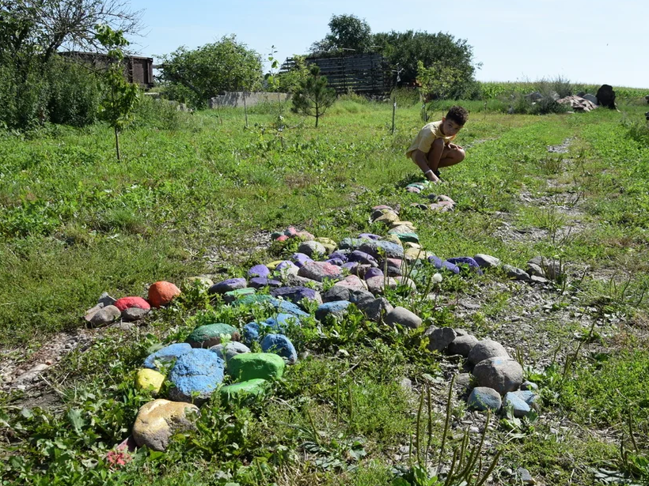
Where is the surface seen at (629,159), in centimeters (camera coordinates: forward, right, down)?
(970, 506, -139)

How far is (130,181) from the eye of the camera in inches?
292

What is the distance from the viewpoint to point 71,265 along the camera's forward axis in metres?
4.34

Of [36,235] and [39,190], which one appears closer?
[36,235]

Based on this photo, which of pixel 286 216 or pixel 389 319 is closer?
pixel 389 319

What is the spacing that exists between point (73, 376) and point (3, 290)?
132 centimetres

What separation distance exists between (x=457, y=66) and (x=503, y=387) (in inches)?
1484

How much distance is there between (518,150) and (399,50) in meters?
28.7

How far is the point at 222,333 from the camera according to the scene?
10.2 ft

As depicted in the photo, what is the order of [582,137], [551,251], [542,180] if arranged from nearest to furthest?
[551,251]
[542,180]
[582,137]

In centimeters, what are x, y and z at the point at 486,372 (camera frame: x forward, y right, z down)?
(281, 77, 62)

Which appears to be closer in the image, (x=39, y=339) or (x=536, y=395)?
(x=536, y=395)

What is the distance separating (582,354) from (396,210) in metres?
3.36

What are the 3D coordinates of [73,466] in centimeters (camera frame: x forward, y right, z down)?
(207, -86, 77)

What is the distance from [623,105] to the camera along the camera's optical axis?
89.9ft

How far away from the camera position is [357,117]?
67.7ft

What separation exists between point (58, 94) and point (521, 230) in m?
11.8

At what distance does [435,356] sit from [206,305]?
1356 millimetres

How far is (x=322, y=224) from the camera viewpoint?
5.67 meters

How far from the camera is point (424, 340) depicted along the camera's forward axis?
3133 mm

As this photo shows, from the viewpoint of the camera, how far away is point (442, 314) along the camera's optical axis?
355cm

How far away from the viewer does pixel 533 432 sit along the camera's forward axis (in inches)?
96.3

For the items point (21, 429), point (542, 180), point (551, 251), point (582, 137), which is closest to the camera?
point (21, 429)
